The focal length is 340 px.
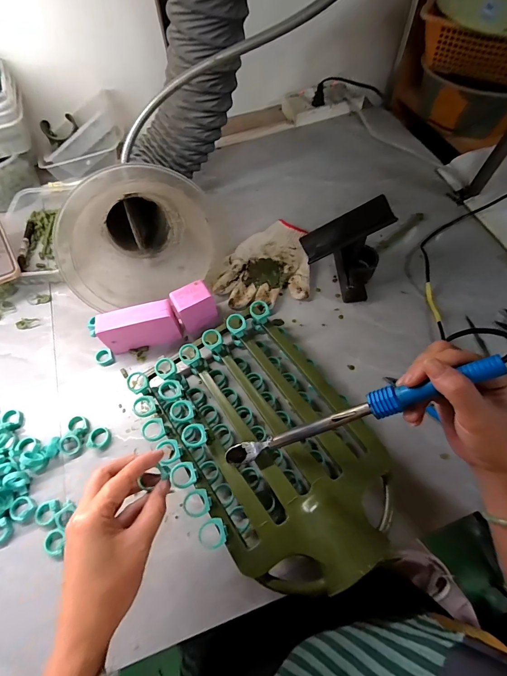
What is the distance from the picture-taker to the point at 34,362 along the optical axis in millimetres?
528

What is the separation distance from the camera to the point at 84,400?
493 mm

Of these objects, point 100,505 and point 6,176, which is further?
point 6,176

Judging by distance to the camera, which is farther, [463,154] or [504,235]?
[463,154]

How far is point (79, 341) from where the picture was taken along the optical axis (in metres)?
0.54

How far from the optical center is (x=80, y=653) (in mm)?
229

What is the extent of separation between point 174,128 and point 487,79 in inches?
24.07

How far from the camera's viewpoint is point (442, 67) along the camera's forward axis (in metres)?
0.68

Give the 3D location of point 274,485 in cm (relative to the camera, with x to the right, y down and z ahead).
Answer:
(2.3, 16.4, 37.2)

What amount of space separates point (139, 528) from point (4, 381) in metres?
0.38

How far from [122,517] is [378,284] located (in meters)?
0.49

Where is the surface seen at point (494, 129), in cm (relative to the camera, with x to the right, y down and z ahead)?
(50.0, -43.3, 69.5)

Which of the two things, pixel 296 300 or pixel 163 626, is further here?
pixel 296 300

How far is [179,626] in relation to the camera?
369mm

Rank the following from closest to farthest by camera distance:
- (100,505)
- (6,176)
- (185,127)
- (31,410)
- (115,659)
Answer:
(100,505) → (115,659) → (31,410) → (185,127) → (6,176)

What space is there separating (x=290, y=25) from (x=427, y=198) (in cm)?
41.8

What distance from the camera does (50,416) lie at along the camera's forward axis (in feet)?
1.58

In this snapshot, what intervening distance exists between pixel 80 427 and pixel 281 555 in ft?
1.02

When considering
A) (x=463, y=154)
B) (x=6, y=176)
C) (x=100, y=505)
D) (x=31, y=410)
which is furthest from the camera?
(x=463, y=154)

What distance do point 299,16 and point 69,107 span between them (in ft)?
1.84

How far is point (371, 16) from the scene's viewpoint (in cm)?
78.8

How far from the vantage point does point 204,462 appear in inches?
16.98

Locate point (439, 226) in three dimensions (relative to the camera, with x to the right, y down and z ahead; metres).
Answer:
(0.346, -0.207, 0.623)
